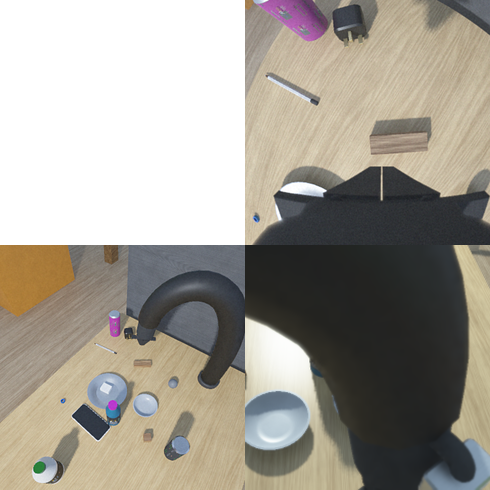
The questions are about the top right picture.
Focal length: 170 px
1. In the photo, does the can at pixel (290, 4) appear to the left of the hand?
Yes.
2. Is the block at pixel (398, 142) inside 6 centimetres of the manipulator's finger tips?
No.
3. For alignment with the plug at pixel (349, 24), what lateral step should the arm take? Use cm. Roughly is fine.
Left 4 centimetres.
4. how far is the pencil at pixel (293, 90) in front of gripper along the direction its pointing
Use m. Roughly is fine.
Approx. 0.15 metres.
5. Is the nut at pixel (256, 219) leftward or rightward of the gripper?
Left.
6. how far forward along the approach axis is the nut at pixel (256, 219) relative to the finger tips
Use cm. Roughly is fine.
Approx. 13 centimetres.
